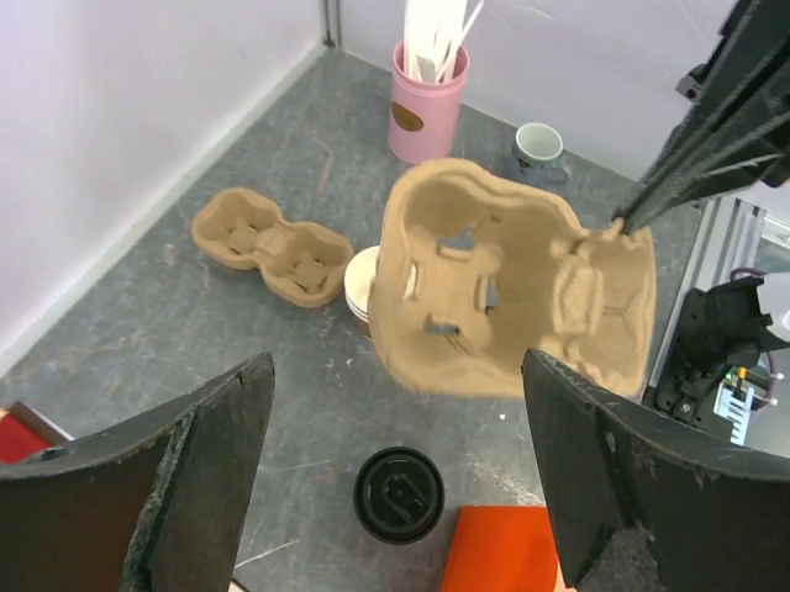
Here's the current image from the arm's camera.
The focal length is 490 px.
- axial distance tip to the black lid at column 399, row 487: 0.07 metres
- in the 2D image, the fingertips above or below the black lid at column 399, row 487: above
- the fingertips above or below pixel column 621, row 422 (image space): above
